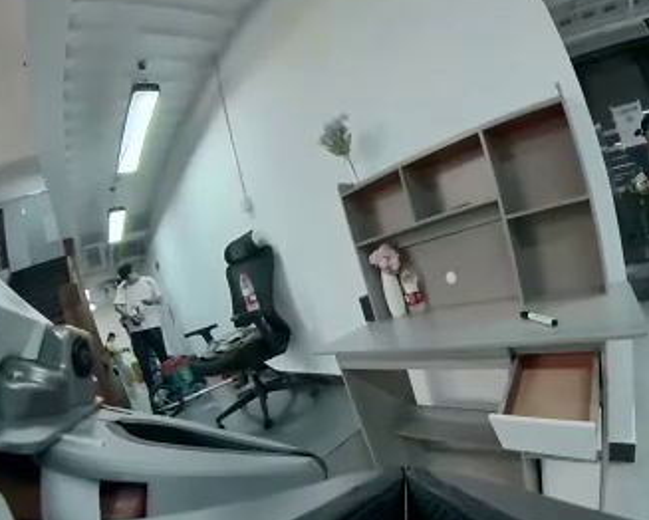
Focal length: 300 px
Q1. How far away from the viewer does the spot at [262, 431] sit?
A: 3.0 meters
B: 1.6 meters
A1. B

Q2. Depth check: is the spot at [517, 312] in front of the spot at [189, 149] from the camera's point of view?
A: No
B: Yes
A2. B

Q3. What is the range offset of the spot at [157, 237] behind the spot at [501, 187]?
A: 12.8 meters
B: 6.8 meters
C: 3.6 meters
A3. C

Q4. In this image, is the spot at [548, 320] over 1 meter away from the camera?
A: No
B: Yes
A4. A

Q5. Let me know the depth of the spot at [139, 217].
A: 4.6 meters
B: 7.8 meters
A5. A

Q6. Measure how far the spot at [517, 312] and the spot at [262, 431] are from each other.
A: 1.5 meters
B: 0.8 meters
A6. A

Q7. what is distance between the spot at [139, 217] and the spot at [189, 149]
A: 2.4 meters
B: 1.5 meters
A7. A

